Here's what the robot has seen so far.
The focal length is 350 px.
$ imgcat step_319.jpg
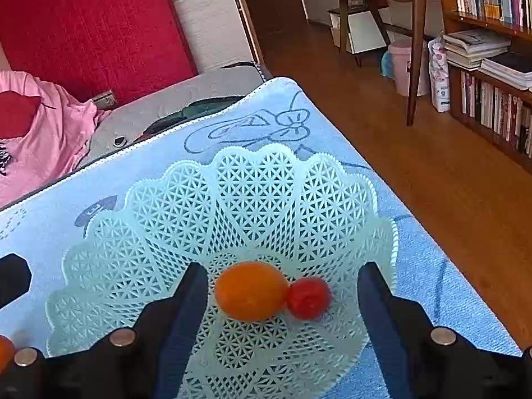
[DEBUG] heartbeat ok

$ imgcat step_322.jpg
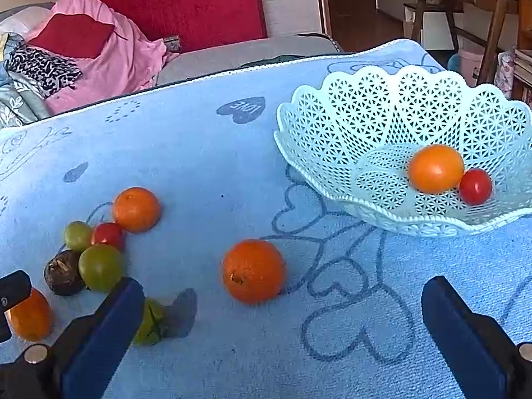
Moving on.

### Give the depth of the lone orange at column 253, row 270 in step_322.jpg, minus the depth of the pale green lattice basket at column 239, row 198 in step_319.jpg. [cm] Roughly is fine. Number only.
-8

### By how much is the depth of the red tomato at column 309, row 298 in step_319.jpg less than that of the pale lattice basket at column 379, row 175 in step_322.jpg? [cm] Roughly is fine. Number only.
8

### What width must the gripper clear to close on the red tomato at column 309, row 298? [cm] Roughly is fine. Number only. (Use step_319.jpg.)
3

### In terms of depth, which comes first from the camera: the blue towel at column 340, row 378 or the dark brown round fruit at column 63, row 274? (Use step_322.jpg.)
blue towel

